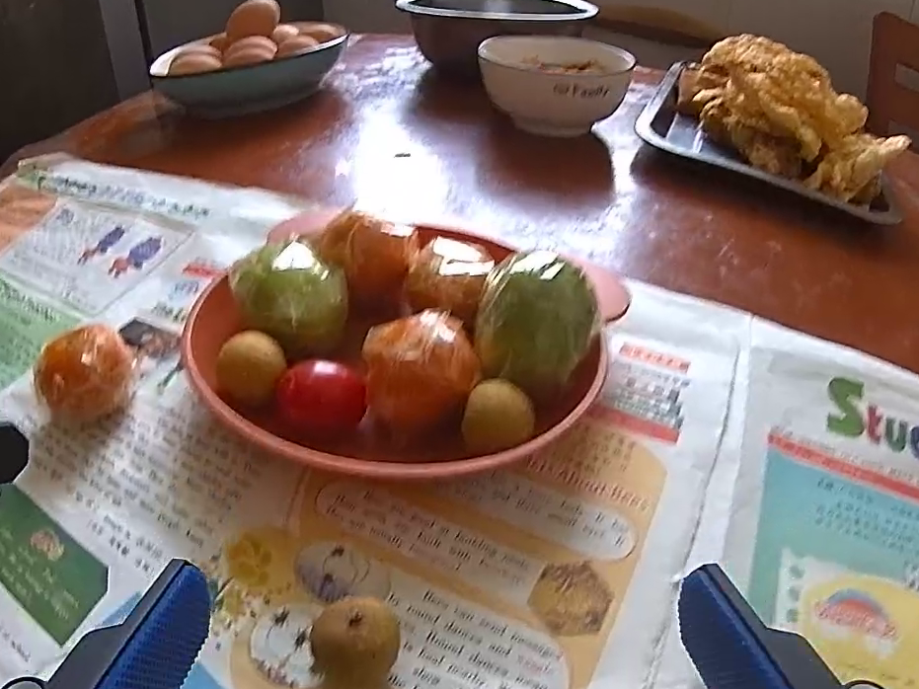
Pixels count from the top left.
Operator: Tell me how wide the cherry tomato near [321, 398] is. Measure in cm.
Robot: Probably around 3.0cm.
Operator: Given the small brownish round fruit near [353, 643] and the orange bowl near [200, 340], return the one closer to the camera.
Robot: The small brownish round fruit, it seems.
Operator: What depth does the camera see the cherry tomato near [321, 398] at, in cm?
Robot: Looks like 19.2cm.
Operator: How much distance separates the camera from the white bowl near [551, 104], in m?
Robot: 0.368m or so.
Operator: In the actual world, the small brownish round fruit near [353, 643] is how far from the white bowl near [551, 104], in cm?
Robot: Estimated: 36.0cm.
